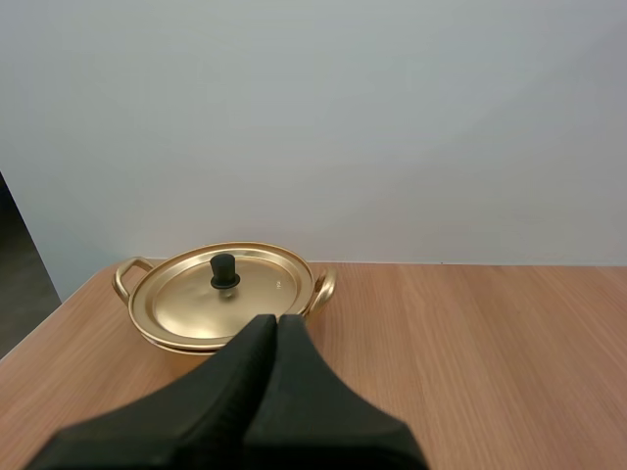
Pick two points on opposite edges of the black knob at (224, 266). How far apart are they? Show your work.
True span ≈ 3.3 cm
Endpoints: (224, 253), (225, 289)
Span in pixels = √((225 - 224)² + (289 - 253)²) = 36 px
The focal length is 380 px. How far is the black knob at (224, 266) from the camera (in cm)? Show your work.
Distance = focal length · true span / span in pixels = 380 · 3.3 / 36 = 34.8 cm
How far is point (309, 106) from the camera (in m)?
0.44
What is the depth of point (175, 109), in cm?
44.9
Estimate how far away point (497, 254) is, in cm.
51.4
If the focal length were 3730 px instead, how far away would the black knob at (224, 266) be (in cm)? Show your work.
Distance = focal length · true span / span in pixels = 3730 · 3.3 / 36 = 341.9 cm
